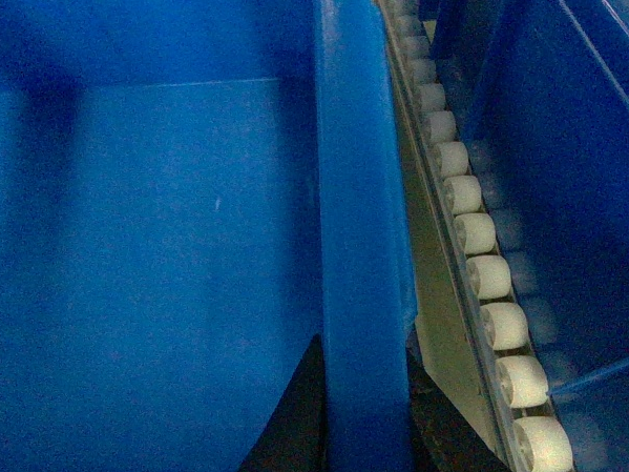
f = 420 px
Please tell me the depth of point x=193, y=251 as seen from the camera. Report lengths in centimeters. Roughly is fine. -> Maybe 26 centimeters.
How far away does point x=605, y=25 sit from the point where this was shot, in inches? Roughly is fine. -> Estimated at 7 inches.
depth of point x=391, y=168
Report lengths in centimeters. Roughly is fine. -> Around 9 centimeters.
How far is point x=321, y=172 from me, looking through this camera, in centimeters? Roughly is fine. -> It's roughly 9 centimeters from the lens.
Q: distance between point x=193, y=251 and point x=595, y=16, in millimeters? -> My estimate is 227 millimeters.
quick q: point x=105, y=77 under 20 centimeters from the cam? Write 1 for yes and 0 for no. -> 0
